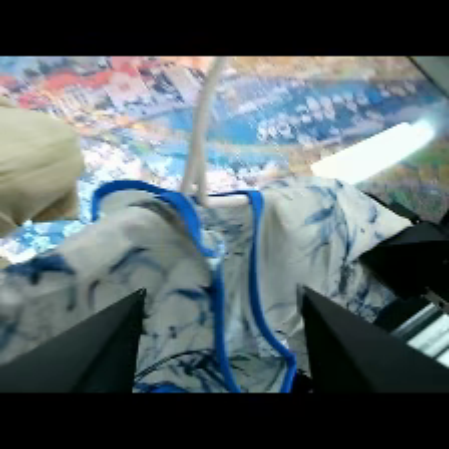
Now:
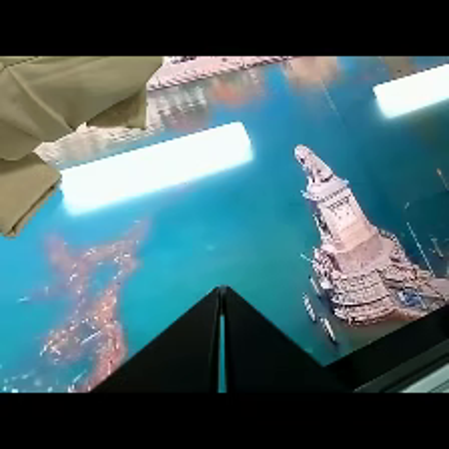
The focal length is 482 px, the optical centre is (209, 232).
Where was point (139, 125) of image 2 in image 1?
[74, 216]
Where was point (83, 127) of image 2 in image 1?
[28, 224]
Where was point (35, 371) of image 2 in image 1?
out of view
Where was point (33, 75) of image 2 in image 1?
out of view
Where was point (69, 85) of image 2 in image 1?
[12, 191]
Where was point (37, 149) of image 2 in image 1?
out of view
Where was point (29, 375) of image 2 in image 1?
out of view
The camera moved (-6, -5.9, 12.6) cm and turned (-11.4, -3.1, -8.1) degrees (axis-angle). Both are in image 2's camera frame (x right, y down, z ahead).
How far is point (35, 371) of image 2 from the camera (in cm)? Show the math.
Match in image 1: out of view, so can't triangulate
Depth by eye ≈ 44.5 cm
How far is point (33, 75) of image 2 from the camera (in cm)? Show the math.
Match in image 1: out of view, so can't triangulate
Depth by eye ≈ 42.4 cm
